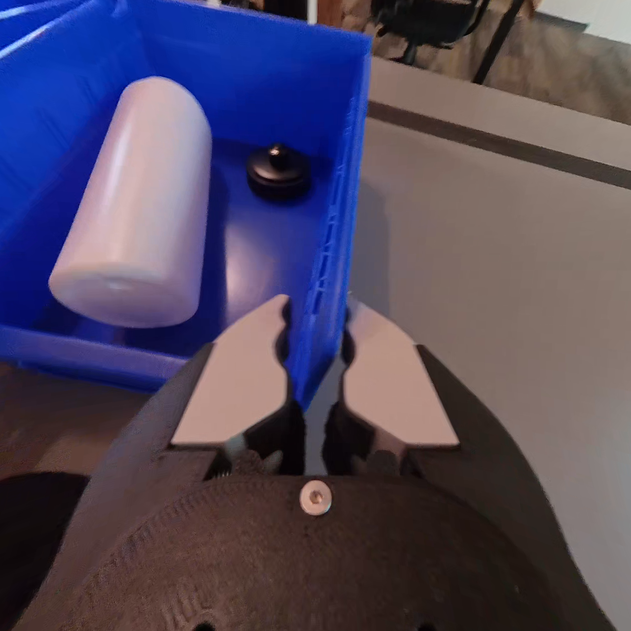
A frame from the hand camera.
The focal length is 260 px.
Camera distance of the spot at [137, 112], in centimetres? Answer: 18.5 centimetres.
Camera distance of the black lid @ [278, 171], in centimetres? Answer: 24.9 centimetres.
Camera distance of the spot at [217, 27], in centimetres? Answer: 22.3 centimetres.
